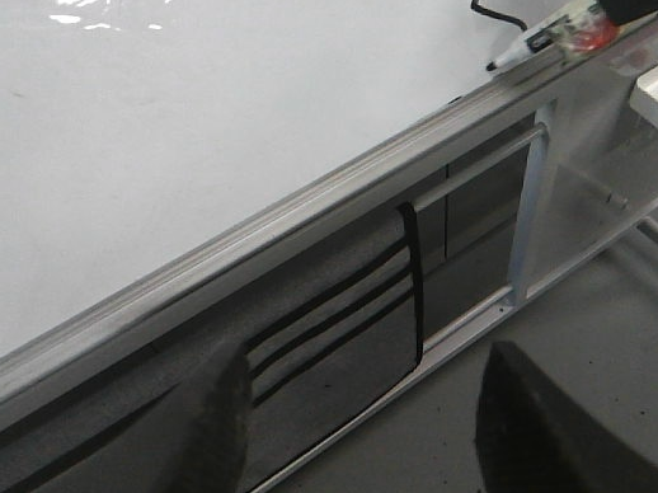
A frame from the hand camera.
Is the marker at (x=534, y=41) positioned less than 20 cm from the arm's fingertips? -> No
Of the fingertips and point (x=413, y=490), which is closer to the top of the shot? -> The fingertips
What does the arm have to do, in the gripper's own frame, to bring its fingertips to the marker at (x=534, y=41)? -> 9.9 cm to the right / 3.4 cm up / 26.8 cm forward
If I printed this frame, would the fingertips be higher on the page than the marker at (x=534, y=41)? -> No
